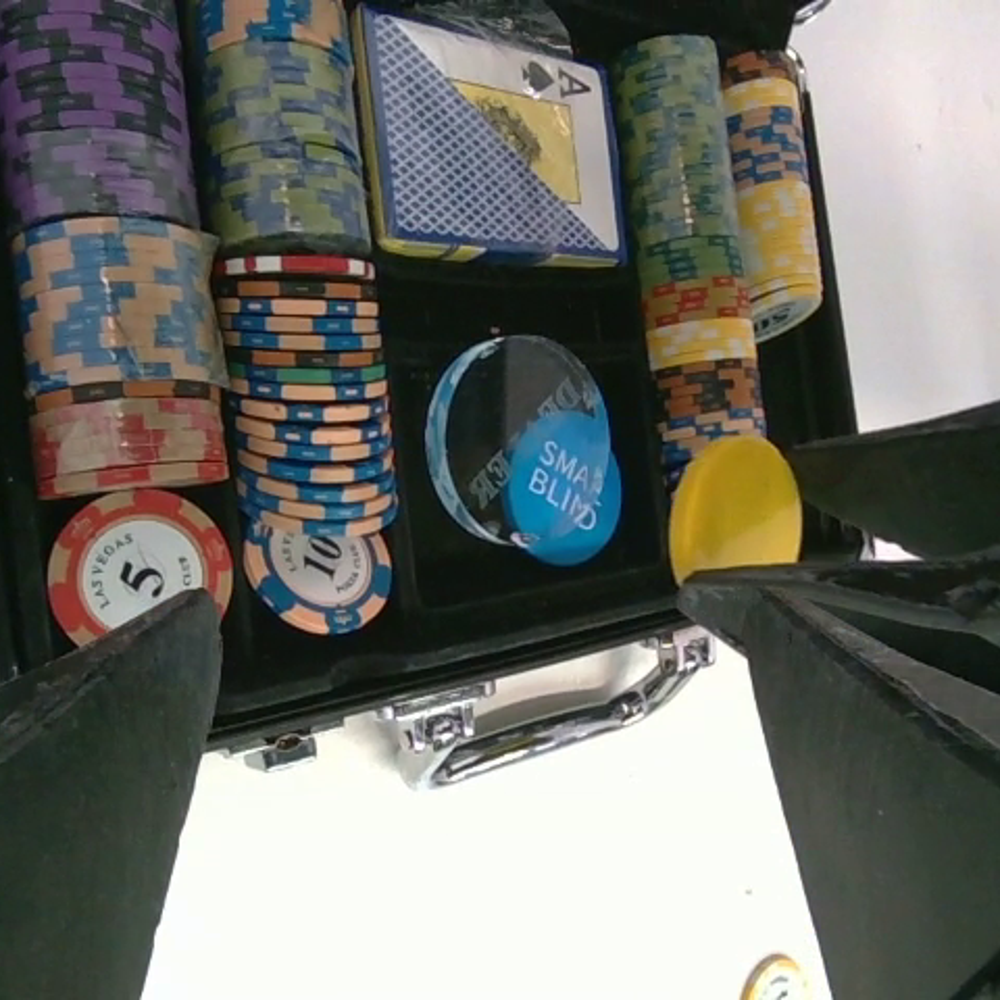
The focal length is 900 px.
lateral move to align with the metal handle near column 446, row 755 (mm; positive means right) = -11
estimated depth of the yellow button near column 736, row 505 (mm) = 231
L/R of the yellow button near column 736, row 505 w.r.t. gripper = right
the metal handle near column 446, row 755 depth (mm) = 241
